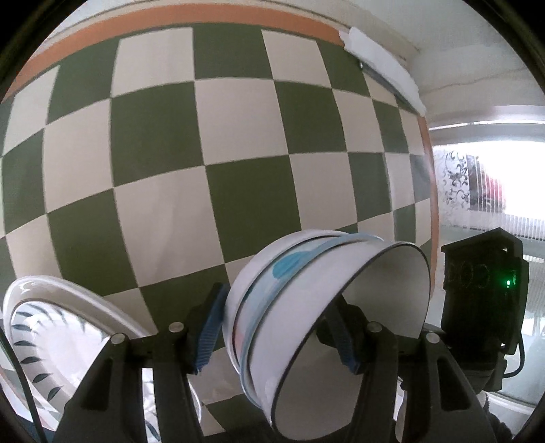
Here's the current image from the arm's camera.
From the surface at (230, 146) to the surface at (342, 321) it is 0.145 m.
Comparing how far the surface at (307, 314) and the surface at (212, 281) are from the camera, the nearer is the surface at (307, 314).
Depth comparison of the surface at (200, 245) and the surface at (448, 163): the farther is the surface at (448, 163).
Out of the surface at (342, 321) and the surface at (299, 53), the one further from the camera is the surface at (299, 53).
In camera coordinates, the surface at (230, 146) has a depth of 0.156 m.
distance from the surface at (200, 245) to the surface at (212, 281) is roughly 0.030 m
